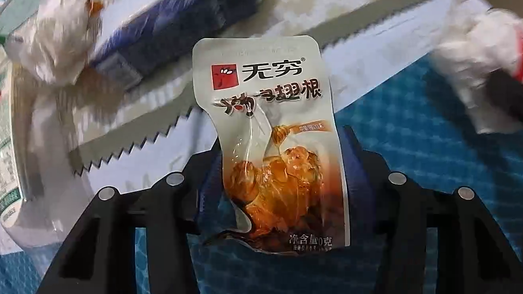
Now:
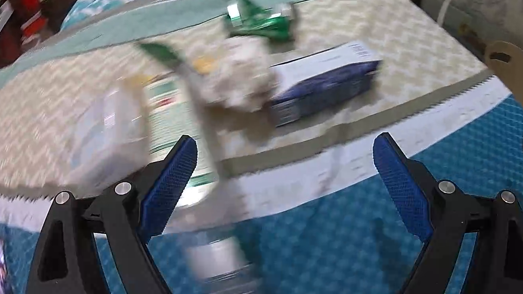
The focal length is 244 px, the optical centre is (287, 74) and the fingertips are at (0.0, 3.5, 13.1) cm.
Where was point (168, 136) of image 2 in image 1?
out of view
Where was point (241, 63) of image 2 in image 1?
[43, 22]
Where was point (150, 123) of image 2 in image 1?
out of view
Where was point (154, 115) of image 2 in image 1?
out of view
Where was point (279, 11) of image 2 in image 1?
out of view
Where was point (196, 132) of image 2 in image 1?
[10, 130]
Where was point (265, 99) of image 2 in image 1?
[85, 61]
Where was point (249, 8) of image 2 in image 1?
out of view
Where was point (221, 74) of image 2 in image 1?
[30, 43]
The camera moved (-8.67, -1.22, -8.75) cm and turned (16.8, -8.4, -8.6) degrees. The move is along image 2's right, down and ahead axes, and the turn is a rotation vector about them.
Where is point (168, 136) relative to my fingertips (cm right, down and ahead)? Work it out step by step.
Match in image 1: out of view, so can't triangulate
Estimated depth ≈ 16.0 cm
Right of the camera ≈ -8.8 cm
Down from the camera ≈ 4.5 cm
From the fingertips = (right, down, depth) - fingertips = (-8.8, 4.5, 16.0) - (0.0, 3.5, 13.1) = (-8.8, 1.0, 2.9) cm
Between the fingers? no
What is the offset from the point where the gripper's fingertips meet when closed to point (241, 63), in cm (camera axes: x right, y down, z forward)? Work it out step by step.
Match in image 1: (43, 22)
Lens distortion: too large to triangulate
Estimated depth ≈ 19.8 cm
Right of the camera = (x - centre x) · depth / focal length = (241 - 287) · 19.8 / 244 = -3.7 cm
Down from the camera = (y - centre y) · depth / focal length = (63 - 74) · 19.8 / 244 = -0.9 cm
From the fingertips = (right, down, depth) - fingertips = (-3.7, -0.9, 19.8) - (0.0, 3.5, 13.1) = (-3.7, -4.4, 6.7) cm
Between the fingers? no
